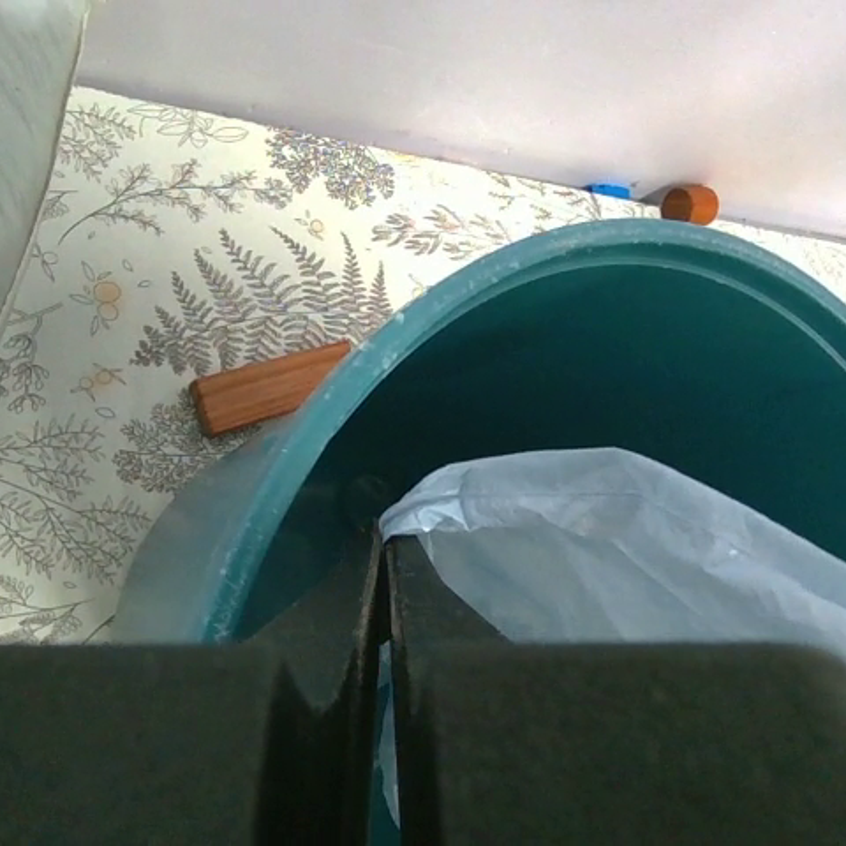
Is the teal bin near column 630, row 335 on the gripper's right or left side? Right.
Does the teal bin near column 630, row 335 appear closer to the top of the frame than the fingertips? Yes.
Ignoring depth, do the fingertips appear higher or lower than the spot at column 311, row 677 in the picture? Higher.
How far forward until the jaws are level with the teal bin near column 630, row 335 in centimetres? About 8.1 cm.
